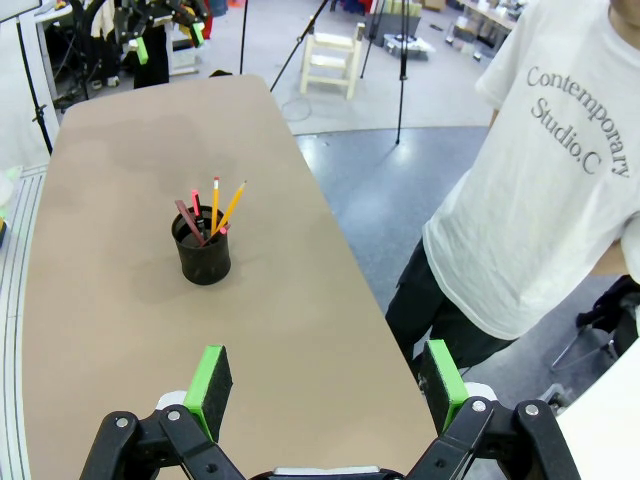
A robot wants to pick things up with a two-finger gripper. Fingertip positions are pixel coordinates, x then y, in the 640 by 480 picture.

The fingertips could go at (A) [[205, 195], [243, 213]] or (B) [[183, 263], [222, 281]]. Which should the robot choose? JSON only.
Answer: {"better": "A", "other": "slips"}

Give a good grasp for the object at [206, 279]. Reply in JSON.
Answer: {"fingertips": [[200, 207], [242, 220]]}

